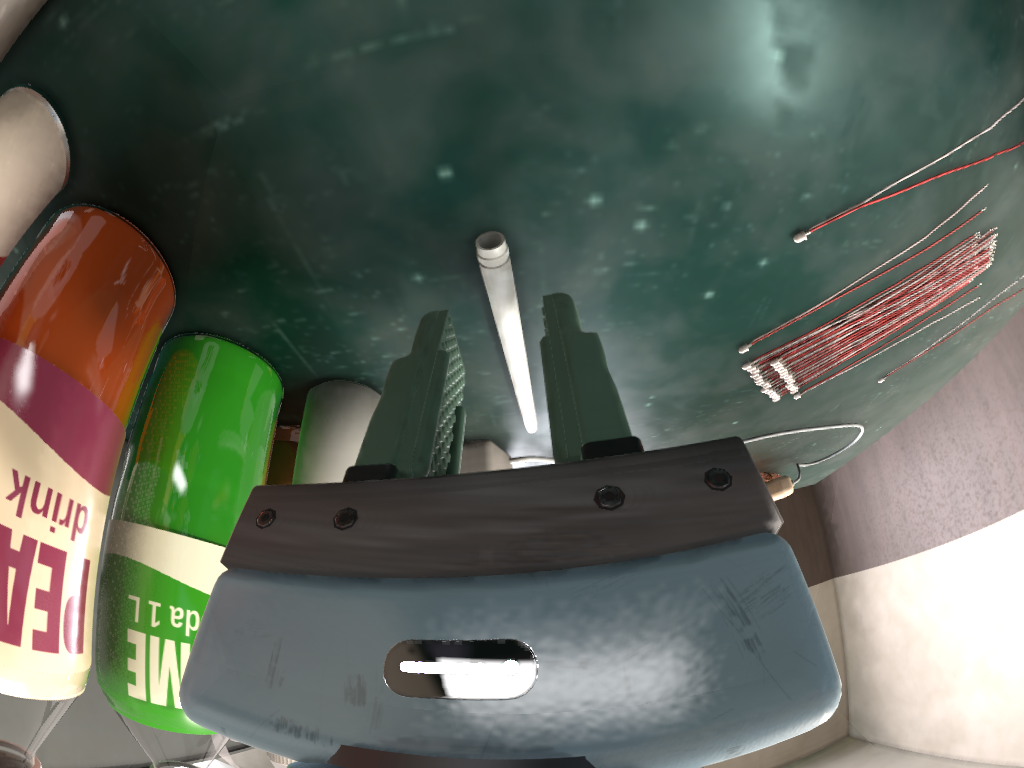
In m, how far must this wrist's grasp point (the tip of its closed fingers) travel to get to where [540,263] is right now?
0.037

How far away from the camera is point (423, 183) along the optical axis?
129 mm

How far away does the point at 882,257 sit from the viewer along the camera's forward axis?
0.510 feet

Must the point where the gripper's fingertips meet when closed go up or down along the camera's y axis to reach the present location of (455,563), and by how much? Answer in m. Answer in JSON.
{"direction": "down", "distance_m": 0.043}

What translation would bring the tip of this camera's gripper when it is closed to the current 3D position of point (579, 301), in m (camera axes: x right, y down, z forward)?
(0.034, -0.020, 0.034)

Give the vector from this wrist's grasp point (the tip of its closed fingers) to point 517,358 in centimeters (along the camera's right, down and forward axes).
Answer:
(0.7, 0.5, 5.2)

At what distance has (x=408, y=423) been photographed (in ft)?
0.322

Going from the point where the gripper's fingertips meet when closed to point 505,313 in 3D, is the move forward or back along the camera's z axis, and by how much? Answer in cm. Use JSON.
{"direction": "forward", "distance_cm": 2.2}

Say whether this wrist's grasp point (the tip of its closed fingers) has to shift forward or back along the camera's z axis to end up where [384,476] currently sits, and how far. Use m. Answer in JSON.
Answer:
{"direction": "back", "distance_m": 0.070}

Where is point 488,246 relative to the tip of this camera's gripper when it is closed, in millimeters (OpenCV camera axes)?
(-5, -35, 2)

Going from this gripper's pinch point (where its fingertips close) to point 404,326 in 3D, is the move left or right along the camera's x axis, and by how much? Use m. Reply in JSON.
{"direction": "left", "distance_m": 0.047}

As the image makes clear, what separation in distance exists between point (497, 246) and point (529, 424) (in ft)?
0.491

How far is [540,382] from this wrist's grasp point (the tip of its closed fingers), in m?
0.096

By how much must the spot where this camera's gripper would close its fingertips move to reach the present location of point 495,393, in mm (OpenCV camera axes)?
(-6, 24, 100)

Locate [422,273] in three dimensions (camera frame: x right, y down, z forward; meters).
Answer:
(-0.037, -0.045, 0.165)

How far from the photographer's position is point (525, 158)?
12.4cm

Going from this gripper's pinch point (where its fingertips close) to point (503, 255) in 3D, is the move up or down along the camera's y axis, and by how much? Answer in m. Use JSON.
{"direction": "up", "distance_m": 0.029}

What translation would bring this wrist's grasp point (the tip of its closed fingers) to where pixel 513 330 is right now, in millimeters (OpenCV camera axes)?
(5, -6, 33)
